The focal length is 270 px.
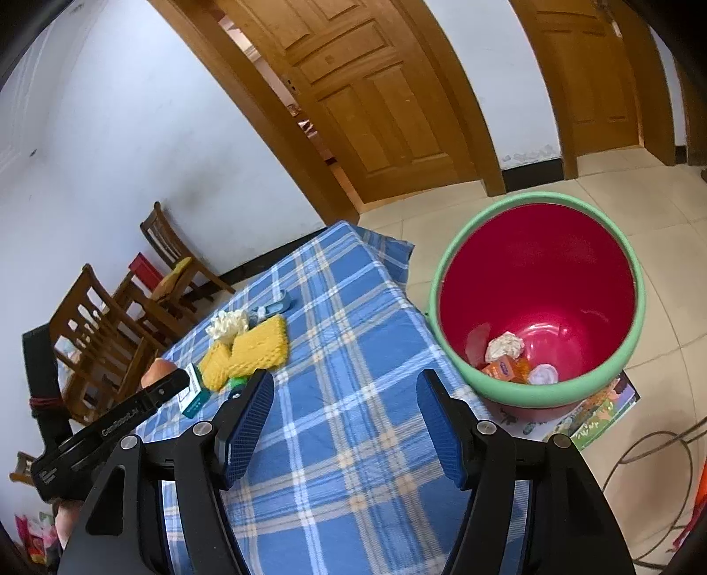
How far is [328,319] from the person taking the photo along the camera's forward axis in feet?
1.00

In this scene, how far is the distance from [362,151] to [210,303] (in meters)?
1.67

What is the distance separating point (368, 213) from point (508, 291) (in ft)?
4.55

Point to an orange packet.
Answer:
(504,369)

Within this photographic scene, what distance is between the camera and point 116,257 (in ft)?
6.62

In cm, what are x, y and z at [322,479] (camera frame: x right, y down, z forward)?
(-2.0, 13.9, 18.2)

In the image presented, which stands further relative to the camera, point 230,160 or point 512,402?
point 230,160

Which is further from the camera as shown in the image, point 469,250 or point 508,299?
point 508,299

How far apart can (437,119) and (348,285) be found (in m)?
1.27

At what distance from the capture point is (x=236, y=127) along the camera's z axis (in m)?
1.08

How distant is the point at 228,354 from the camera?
347 millimetres

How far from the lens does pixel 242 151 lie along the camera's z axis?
1.19 metres

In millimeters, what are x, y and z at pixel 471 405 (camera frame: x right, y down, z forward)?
(86, 71, 166)

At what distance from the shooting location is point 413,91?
1.02m

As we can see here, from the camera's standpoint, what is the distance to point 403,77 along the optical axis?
38.09 inches

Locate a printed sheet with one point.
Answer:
(596, 411)

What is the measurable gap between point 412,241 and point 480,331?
917mm

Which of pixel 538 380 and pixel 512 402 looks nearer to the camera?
pixel 512 402

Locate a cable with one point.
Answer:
(669,443)

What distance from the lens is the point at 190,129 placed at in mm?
1088
